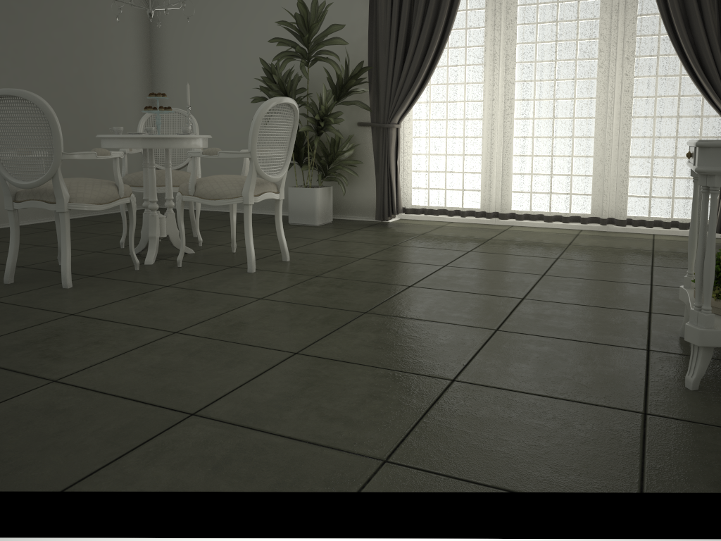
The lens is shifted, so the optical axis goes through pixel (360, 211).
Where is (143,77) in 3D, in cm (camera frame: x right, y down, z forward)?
(-248, -153, 713)

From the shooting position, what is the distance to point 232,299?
3147 mm

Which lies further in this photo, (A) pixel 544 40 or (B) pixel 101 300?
(A) pixel 544 40

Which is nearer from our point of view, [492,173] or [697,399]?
[697,399]

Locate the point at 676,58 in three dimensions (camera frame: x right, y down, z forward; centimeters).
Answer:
(249, -121, 489)

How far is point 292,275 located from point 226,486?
2274 millimetres

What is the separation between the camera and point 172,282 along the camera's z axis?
3.52 m

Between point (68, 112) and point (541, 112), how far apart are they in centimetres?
458

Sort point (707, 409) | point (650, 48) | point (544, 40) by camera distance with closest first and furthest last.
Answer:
point (707, 409) → point (650, 48) → point (544, 40)

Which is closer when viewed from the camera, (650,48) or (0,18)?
(650,48)

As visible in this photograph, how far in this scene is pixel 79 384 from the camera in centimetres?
204

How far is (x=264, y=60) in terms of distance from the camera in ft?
19.5

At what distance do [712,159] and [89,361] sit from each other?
7.25 feet

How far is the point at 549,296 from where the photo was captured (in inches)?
126

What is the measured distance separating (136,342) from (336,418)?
1061 millimetres

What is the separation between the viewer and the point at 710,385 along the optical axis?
2048mm

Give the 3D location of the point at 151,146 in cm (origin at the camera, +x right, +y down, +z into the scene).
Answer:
(-129, -40, 385)

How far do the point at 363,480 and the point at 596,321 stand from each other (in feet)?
5.48

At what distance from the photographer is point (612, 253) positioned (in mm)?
4414

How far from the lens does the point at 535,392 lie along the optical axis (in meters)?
1.99

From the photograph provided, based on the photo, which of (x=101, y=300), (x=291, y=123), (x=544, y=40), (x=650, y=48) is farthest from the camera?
(x=544, y=40)

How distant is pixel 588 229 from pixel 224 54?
4147 millimetres

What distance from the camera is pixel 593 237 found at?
5180 millimetres
